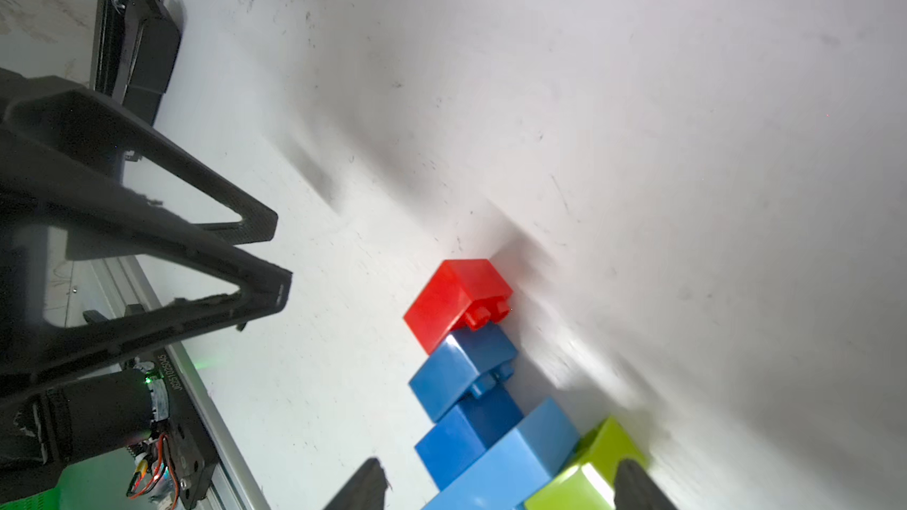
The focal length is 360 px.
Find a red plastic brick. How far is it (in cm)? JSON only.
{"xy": [464, 297], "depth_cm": 12.9}
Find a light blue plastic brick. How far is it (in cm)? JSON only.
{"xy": [520, 463], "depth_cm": 12.3}
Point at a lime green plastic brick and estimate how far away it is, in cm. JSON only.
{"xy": [571, 508], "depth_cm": 11.7}
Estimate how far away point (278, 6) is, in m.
0.222
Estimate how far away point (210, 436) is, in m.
0.308
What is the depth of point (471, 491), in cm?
13.4
